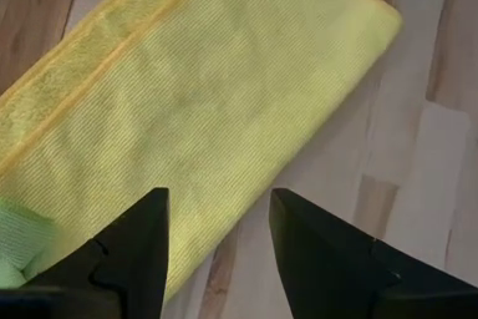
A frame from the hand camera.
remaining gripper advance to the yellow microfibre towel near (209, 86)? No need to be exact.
17 cm
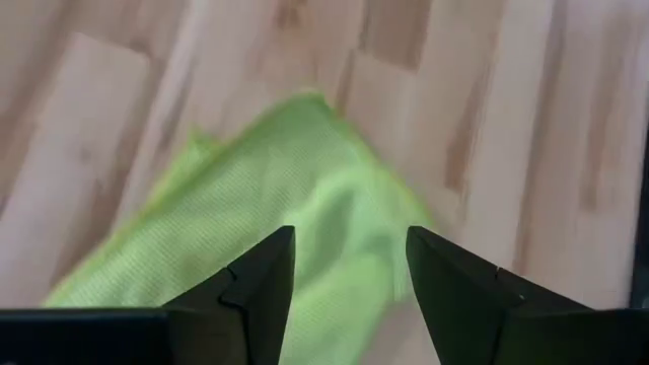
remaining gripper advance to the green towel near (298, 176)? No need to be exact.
7 cm
